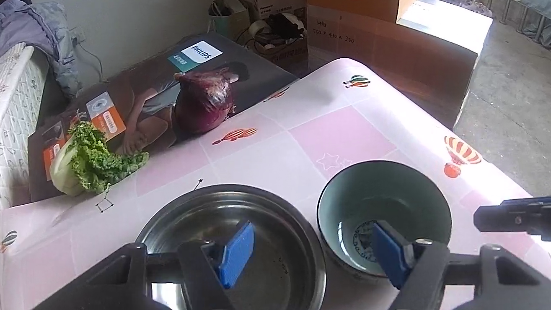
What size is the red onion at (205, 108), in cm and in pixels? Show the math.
Physical size ≈ 8.5 cm
Endpoints: (205, 72), (206, 132)
Apparent size = √((206 - 205)² + (132 - 72)²) = 60 px
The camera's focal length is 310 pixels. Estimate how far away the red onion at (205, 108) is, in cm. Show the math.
Depth = focal length × physical size / apparent size = 310 × 8.5 / 60 = 43.9 cm
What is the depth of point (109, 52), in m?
1.307
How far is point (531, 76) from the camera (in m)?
1.337
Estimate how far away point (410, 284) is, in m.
0.076
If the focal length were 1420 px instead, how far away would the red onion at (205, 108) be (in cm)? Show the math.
Depth = focal length × physical size / apparent size = 1420 × 8.5 / 60 = 201.2 cm
